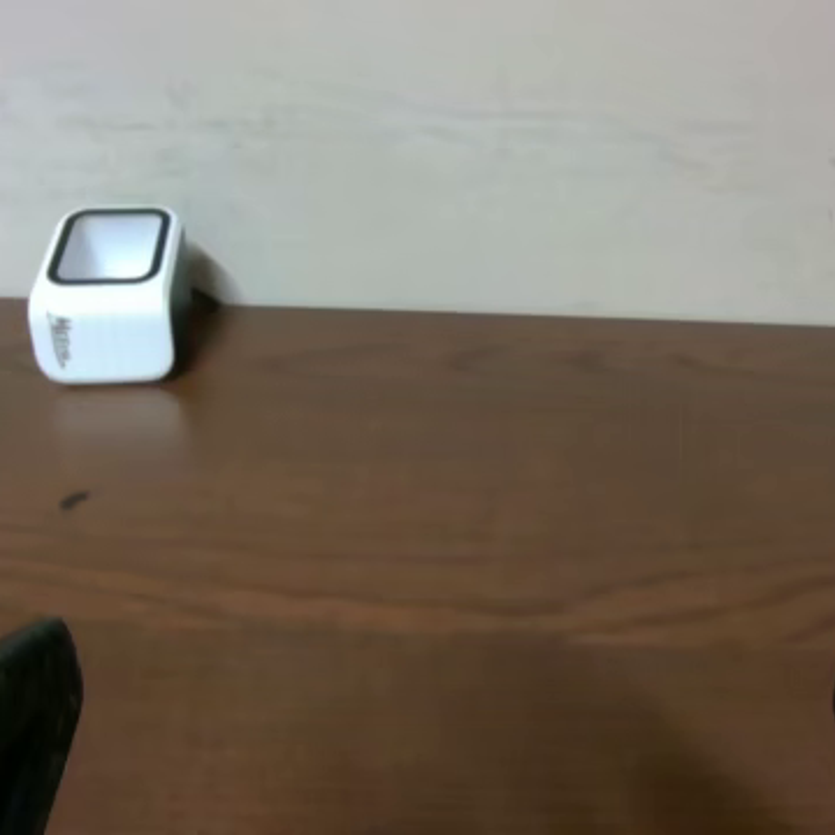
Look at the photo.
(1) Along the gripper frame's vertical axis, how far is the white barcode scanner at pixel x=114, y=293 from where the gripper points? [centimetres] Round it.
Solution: down: 6
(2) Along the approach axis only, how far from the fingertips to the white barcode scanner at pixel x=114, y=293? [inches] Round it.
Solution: 15
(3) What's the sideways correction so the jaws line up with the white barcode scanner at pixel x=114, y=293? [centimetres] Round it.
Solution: left: 21
